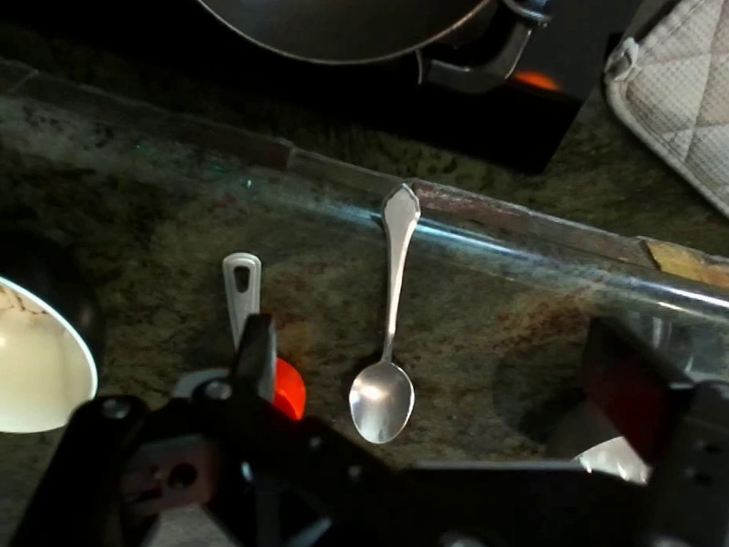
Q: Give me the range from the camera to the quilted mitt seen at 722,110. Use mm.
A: 421 mm
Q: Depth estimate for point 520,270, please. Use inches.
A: 12.2 in
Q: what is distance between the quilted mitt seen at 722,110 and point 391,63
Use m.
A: 0.232 m
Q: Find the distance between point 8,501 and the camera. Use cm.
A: 45.5 cm
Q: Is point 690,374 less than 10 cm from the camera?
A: no
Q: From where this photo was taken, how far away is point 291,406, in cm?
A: 31.9 cm
